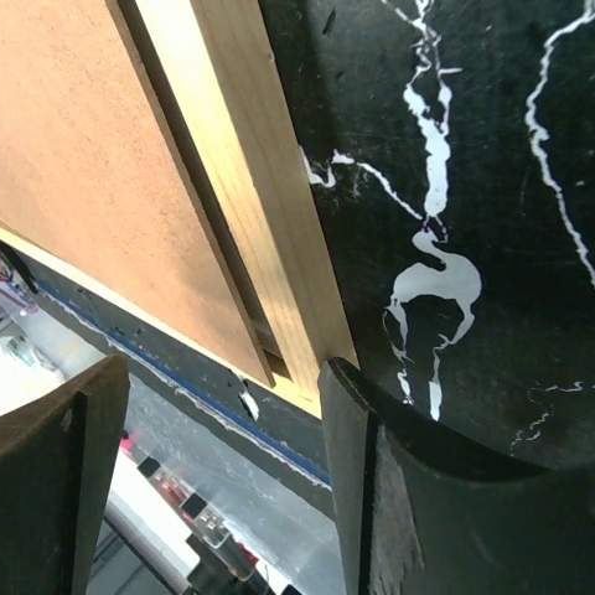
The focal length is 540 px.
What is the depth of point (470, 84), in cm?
8.1
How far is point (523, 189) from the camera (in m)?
0.086
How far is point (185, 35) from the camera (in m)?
0.096
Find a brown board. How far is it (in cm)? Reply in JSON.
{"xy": [16, 96], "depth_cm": 18.1}
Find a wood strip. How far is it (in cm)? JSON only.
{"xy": [210, 37], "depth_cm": 9.5}
